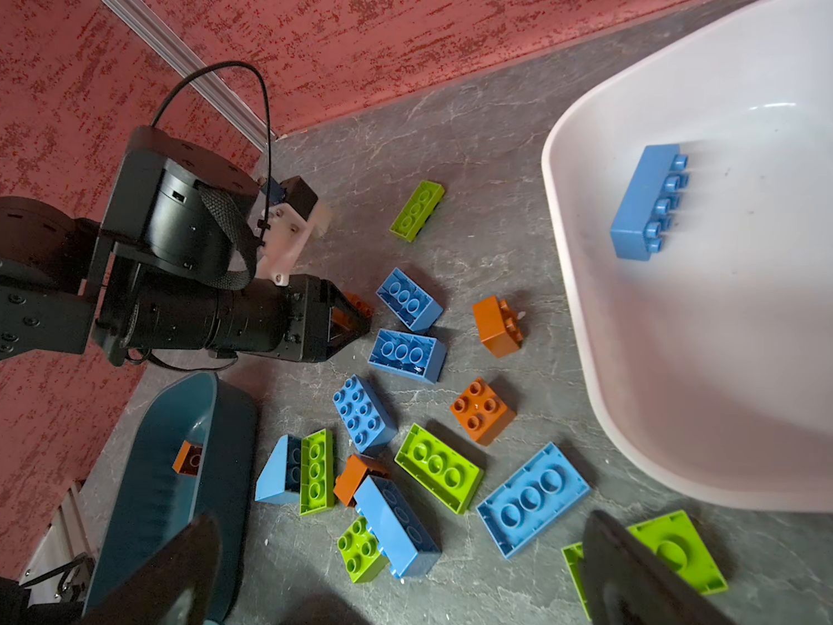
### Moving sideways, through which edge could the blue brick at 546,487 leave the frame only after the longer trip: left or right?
left

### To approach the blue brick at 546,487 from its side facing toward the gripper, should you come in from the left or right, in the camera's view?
left

